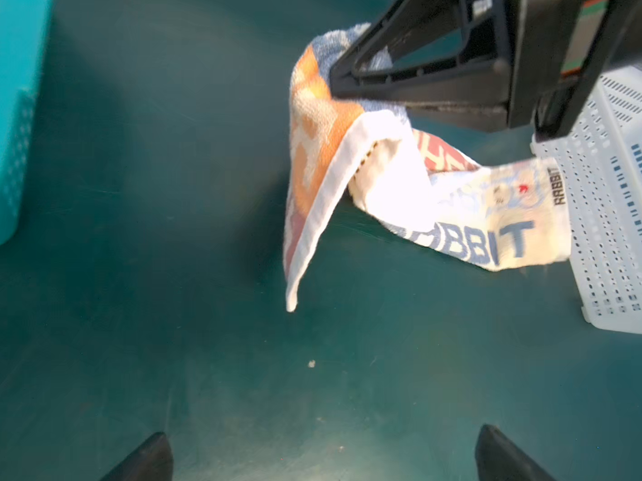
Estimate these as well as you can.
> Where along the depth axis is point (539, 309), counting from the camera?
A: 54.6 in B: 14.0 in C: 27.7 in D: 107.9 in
B: 14.0 in
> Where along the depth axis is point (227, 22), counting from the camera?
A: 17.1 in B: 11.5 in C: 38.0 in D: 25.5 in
B: 11.5 in
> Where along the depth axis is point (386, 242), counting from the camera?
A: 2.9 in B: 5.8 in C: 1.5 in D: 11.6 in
D: 11.6 in
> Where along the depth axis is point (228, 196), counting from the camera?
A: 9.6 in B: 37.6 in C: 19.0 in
A: 9.6 in
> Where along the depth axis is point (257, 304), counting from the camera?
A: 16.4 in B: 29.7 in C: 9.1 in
C: 9.1 in
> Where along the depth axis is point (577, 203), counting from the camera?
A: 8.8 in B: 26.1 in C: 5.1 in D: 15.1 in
D: 15.1 in
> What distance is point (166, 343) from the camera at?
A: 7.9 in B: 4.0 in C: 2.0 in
A: 7.9 in
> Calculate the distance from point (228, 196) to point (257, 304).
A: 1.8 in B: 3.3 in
B: 3.3 in
